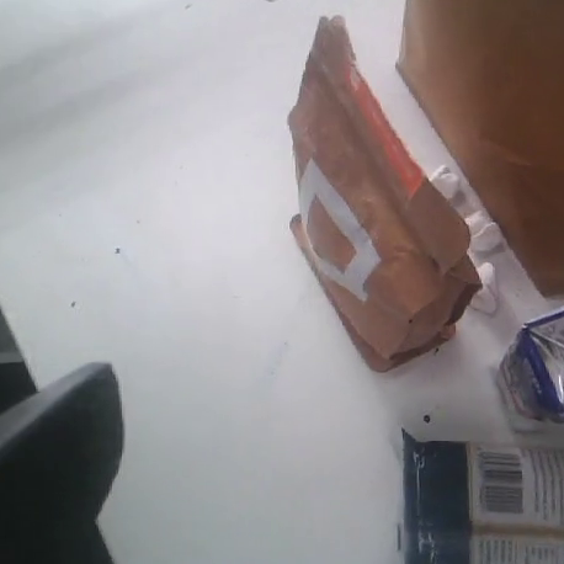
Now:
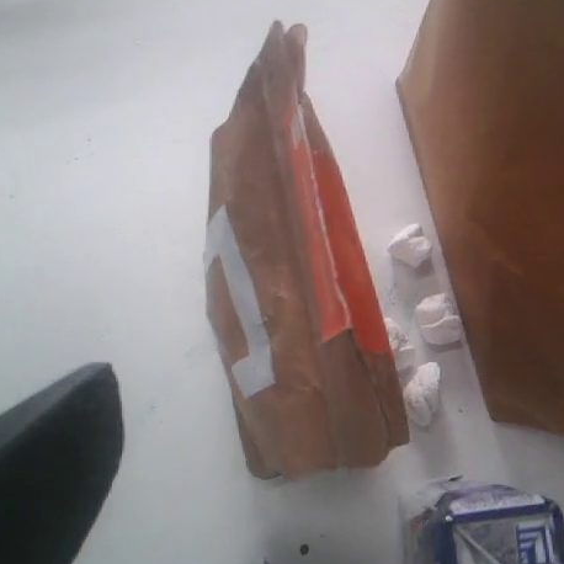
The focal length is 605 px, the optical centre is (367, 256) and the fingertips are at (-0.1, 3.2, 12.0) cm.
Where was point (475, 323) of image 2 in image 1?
[509, 223]
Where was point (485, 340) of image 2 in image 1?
[520, 232]
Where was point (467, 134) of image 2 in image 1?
[463, 76]
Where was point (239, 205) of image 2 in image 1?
[322, 153]
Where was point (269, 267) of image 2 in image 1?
[355, 185]
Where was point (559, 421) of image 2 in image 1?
out of view
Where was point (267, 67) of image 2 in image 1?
[322, 49]
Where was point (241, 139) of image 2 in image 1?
[312, 108]
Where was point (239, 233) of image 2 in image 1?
[327, 172]
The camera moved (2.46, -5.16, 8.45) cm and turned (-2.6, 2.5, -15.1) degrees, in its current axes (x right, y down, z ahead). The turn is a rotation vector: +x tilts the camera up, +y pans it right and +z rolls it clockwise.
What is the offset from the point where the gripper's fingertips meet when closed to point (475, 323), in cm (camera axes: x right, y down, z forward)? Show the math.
In image 1: (509, 223)
Lens distortion: small
Corrected for the turn = (509, 223) rotated by (2.6, -2.5, 15.1) degrees = (489, 231)
Disparity in y = 231 − 323 = -92 px
Pixels from centre = 231 − 256 = -25 px
Depth = (focal length × move down − pixels from centre × move ahead) / disparity = (605 × (-5.16) − (-25) × 8.45) / (-92) = (-3121.8 − (-211.25)) / (-92) = -2910.55 / (-92) = 31.6 cm
Right of the camera = (x − centre x) × depth / focal length = (475 − 367) × 31.6 / 605 = 5.6 cm
Down from the camera = (y − centre y) × depth / focal length = (323 − 256) × 31.6 / 605 = 3.5 cm
Offset = (right, down, depth) − fingertips = (5.6, 3.5, 31.6) − (-0.1, 3.2, 12.0) = (5.7, 0.3, 19.6) cm
If I closed now, would that point be between the fingertips? no
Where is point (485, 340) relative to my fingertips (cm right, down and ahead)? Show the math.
In image 1: (520, 232)
Lens distortion: small
Corrected for the turn = (520, 232) rotated by (2.6, -2.5, 15.1) degrees = (497, 242)
Disparity in y = 242 − 340 = -98 px
Pixels from centre = 242 − 256 = -14 px
Depth = (focal length × move down − pixels from centre × move ahead) / disparity = (605 × (-5.16) − (-14) × 8.45) / (-98) = (-3121.8 − (-118.3)) / (-98) = -3003.5 / (-98) = 30.6 cm
Right of the camera = (x − centre x) × depth / focal length = (485 − 367) × 30.6 / 605 = 6.0 cm
Down from the camera = (y − centre y) × depth / focal length = (340 − 256) × 30.6 / 605 = 4.2 cm
Offset = (right, down, depth) − fingertips = (6.0, 4.2, 30.6) − (-0.1, 3.2, 12.0) = (6.1, 1.0, 18.6) cm
If I closed now, would that point be between the fingertips? no
